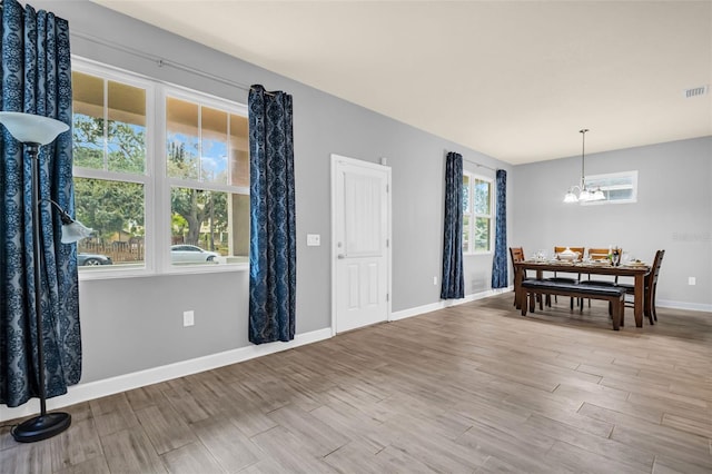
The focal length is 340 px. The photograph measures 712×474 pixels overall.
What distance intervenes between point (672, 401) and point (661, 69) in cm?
286

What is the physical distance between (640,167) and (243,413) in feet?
23.2

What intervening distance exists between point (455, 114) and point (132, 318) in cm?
409

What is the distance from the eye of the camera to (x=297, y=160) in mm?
3508

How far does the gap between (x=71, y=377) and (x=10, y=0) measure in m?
2.31

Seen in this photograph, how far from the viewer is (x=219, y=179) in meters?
3.07

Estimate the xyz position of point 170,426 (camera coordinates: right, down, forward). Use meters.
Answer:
(-1.08, 1.11, 2.01)

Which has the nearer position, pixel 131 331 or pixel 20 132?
pixel 20 132

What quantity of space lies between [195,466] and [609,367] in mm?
3184

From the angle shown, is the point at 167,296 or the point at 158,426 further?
the point at 167,296

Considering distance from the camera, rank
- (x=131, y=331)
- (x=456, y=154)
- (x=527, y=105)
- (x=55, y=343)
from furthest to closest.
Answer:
(x=456, y=154) > (x=527, y=105) > (x=131, y=331) > (x=55, y=343)

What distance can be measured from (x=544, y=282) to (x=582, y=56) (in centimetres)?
312

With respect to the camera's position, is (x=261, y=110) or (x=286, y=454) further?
(x=261, y=110)

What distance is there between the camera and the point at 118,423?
2.04 m

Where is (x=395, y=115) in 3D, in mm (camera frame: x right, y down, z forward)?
(515, -1589, 4484)

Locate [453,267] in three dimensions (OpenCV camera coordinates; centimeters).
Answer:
(153, 48, 541)

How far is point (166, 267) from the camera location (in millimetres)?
2691

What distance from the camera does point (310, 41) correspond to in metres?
2.81

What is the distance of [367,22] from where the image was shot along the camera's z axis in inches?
100

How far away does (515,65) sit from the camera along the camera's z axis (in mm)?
3133

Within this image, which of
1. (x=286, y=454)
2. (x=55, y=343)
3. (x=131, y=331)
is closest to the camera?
(x=286, y=454)

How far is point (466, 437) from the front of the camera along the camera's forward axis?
1.90 meters

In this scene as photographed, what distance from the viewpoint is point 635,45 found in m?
2.76
